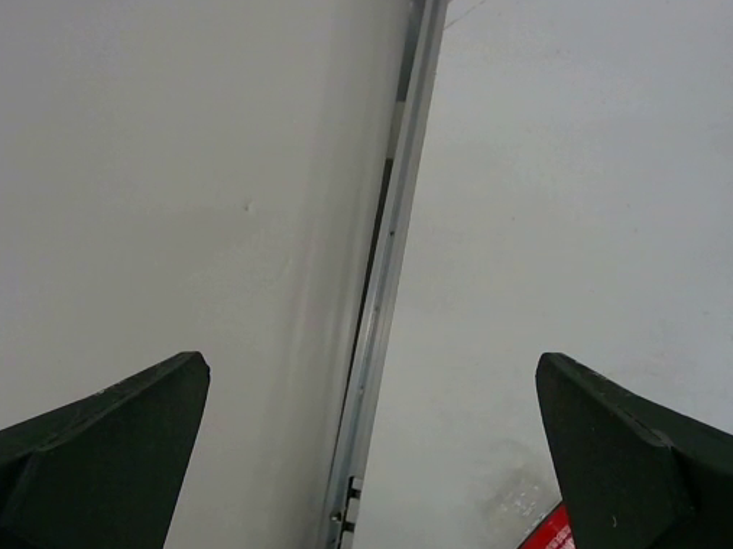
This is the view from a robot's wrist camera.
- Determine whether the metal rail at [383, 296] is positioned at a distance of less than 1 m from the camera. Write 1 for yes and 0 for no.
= 1
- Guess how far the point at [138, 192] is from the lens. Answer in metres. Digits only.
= 0.343
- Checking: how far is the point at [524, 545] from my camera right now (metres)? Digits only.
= 0.370
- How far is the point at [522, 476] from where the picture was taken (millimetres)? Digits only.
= 441
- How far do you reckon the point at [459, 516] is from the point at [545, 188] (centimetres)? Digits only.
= 29.7
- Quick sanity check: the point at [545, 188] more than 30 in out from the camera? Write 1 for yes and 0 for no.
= 0
